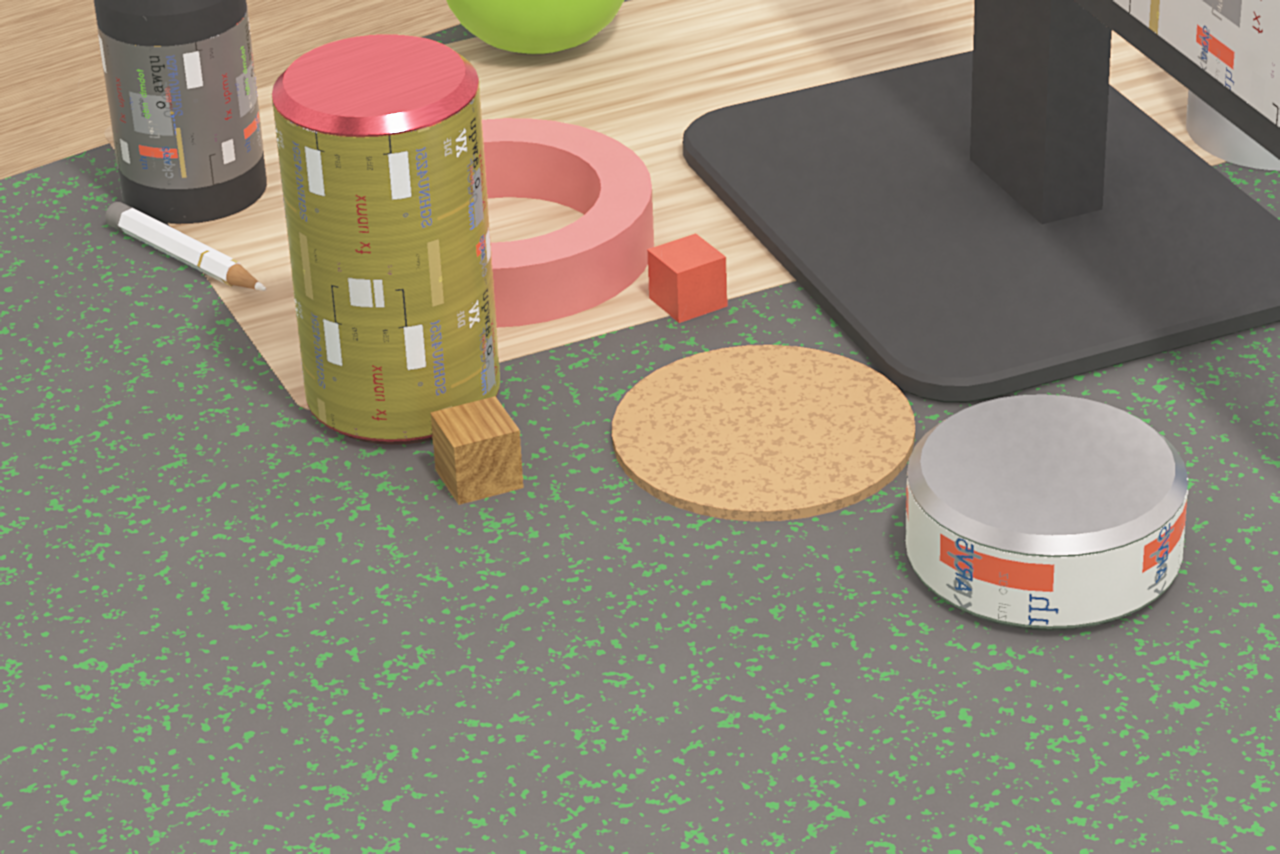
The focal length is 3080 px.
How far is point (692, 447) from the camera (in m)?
1.007
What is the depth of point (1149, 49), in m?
0.986
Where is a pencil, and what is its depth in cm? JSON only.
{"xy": [180, 246], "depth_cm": 112.2}
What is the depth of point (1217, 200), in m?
1.120
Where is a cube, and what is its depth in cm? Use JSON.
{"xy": [477, 450], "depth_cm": 98.4}
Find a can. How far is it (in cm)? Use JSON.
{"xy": [1046, 512], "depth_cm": 91.6}
